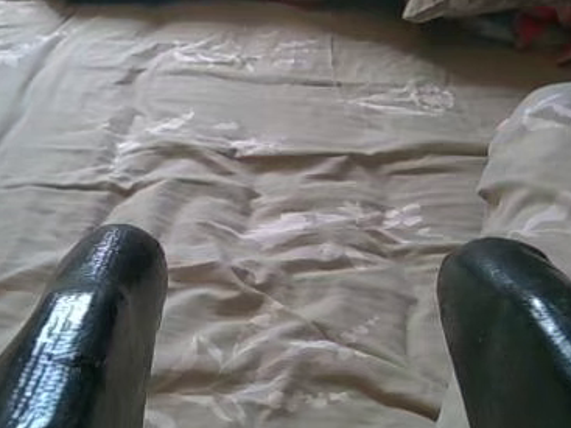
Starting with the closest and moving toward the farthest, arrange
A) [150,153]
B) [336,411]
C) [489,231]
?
[336,411] → [489,231] → [150,153]

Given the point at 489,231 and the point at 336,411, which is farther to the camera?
the point at 489,231

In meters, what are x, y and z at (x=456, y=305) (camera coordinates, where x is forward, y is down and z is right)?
(0.100, 0.015, 0.027)

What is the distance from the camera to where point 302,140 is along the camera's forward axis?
29.71 inches

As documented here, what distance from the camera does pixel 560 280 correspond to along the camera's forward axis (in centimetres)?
8.2

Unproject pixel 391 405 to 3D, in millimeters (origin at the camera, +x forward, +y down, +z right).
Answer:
(471, 145, 79)

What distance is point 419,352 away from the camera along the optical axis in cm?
51.9

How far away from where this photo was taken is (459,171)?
0.726m

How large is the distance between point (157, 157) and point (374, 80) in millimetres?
337

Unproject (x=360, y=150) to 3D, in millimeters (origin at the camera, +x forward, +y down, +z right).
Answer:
(746, -74, 87)

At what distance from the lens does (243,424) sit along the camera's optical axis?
0.444m

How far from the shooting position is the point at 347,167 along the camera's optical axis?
72.0 cm

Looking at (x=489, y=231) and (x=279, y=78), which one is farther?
(x=279, y=78)

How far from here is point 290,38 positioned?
96.2 cm

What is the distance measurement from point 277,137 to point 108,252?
2.220 ft

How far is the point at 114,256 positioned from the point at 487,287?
0.052 m

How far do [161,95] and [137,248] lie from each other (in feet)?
2.465

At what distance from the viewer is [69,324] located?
0.223 ft

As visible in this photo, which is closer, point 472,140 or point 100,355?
point 100,355

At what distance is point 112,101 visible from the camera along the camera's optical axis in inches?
31.42

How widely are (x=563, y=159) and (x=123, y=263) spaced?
1.832 feet

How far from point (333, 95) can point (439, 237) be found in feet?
0.929

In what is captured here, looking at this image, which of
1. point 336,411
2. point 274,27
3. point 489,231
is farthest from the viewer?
point 274,27
